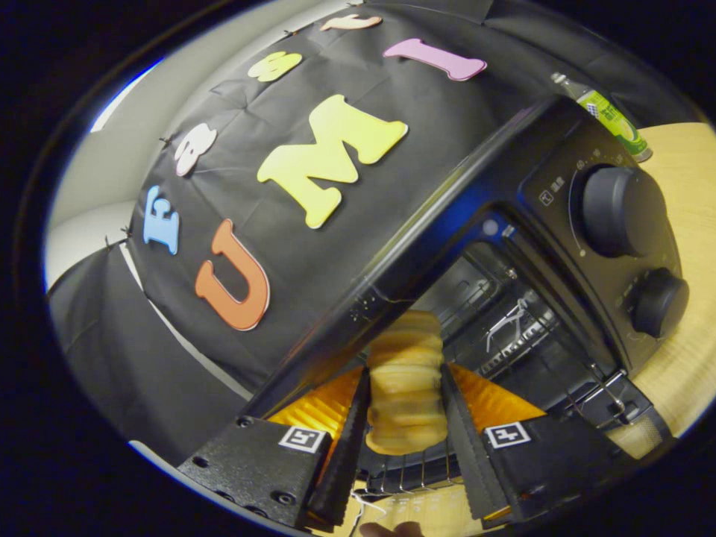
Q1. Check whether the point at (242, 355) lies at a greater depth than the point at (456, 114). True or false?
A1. true

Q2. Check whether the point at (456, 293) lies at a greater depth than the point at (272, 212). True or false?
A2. false

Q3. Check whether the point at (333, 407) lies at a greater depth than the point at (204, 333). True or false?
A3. false

